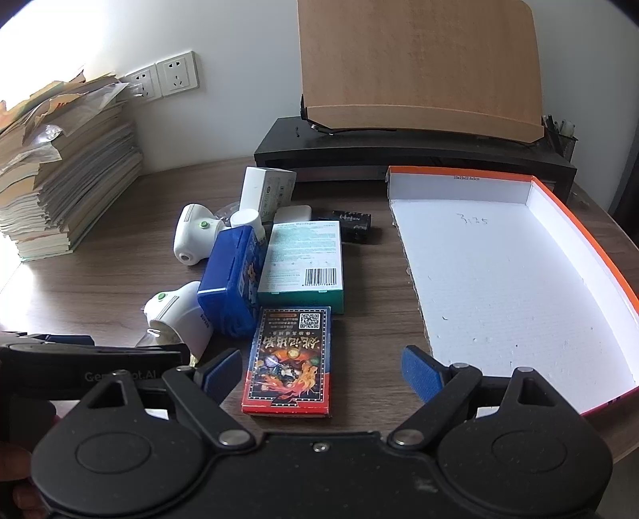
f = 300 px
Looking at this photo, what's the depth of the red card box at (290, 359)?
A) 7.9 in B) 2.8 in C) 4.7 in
A

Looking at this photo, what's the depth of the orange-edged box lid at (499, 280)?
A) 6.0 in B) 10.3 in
B

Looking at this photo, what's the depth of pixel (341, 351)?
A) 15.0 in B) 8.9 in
B

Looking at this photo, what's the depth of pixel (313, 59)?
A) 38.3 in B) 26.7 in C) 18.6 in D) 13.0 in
D

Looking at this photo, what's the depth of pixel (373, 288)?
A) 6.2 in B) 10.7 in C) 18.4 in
B

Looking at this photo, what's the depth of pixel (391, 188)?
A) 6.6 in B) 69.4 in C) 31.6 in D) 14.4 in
D

